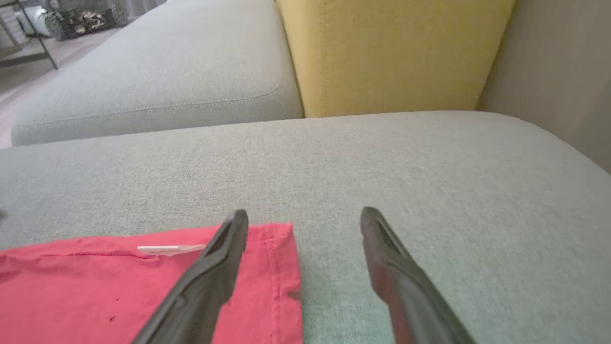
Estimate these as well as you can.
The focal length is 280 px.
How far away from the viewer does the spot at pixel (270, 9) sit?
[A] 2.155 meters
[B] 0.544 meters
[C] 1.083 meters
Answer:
[C]
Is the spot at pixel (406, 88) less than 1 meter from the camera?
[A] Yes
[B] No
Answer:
[A]
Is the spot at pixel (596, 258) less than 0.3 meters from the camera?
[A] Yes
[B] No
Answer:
[A]
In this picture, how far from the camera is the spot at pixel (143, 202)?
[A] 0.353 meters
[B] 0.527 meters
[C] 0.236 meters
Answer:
[C]
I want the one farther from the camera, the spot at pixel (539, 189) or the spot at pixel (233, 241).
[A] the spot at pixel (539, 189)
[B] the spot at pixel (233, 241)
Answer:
[A]
